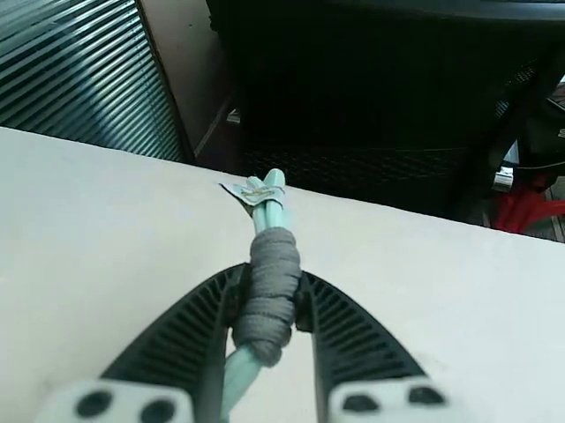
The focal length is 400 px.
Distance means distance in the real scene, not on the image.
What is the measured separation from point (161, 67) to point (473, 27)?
1.220 metres

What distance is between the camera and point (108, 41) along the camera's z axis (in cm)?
114.1

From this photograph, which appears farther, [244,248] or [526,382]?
[244,248]

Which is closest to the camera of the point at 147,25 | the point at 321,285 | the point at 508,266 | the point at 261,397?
the point at 321,285

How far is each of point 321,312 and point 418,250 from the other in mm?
293

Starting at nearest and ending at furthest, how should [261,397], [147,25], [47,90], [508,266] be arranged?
[261,397] → [508,266] → [47,90] → [147,25]

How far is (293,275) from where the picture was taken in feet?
0.448

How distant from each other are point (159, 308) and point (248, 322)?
9.48 inches

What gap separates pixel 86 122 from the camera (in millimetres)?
1107

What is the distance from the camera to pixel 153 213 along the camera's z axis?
413 mm

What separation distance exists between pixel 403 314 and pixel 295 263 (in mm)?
229

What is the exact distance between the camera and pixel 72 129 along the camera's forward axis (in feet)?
3.468

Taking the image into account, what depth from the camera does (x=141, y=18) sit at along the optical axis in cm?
128.3

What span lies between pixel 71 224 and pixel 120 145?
93.9 centimetres

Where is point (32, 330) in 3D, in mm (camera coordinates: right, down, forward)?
(-211, 96, 324)

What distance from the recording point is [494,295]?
352 millimetres

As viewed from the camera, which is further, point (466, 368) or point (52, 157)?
point (52, 157)

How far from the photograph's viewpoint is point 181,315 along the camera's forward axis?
0.106 metres

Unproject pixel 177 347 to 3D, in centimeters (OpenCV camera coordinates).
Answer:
(-2.7, 3.2, 9.4)

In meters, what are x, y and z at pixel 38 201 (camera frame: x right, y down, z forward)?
(-0.268, -0.011, 0.422)

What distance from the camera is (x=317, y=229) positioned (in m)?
0.399

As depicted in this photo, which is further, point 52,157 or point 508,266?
point 52,157

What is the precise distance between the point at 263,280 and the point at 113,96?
48.87 inches
